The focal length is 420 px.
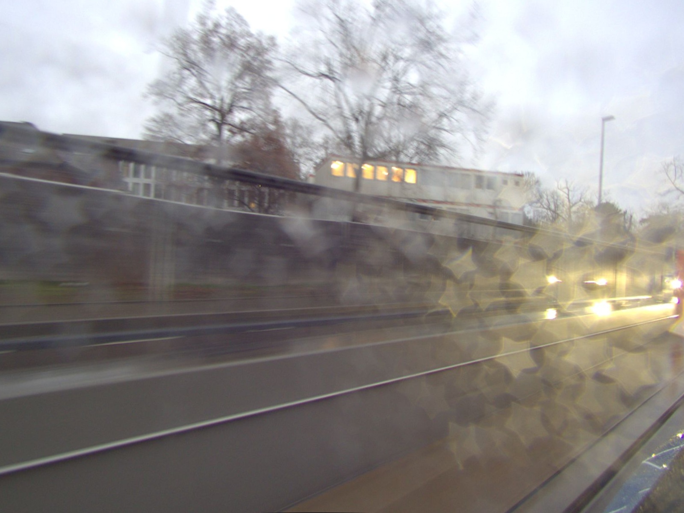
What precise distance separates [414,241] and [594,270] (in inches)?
430

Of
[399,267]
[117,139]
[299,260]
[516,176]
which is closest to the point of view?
[117,139]

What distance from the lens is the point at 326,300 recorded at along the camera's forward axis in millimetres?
10739

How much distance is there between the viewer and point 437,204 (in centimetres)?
3474

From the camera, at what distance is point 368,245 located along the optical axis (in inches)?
608

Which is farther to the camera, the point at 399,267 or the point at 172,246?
the point at 399,267

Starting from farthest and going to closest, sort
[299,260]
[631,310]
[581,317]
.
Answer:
[299,260], [631,310], [581,317]

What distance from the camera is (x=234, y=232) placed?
11720 mm

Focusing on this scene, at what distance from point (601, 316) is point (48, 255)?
1020cm

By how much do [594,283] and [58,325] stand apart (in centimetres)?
797

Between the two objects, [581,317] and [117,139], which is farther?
[581,317]

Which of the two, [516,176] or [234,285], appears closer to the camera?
[234,285]

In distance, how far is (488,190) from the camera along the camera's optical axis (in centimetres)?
3602

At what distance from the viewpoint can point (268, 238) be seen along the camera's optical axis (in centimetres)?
1254

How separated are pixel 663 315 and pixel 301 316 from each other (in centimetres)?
705

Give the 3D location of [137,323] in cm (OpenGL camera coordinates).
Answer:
(-339, -107, -683)

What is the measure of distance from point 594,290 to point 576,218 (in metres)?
52.0

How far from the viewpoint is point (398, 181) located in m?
33.7

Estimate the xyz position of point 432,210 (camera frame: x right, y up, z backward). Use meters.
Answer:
(7.26, 3.60, -34.61)

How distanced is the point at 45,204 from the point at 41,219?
0.34 meters

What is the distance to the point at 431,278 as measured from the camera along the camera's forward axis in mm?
18183

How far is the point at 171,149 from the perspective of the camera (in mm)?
8660

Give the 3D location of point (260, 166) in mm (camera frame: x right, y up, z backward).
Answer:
(-7277, 7681, -37451)
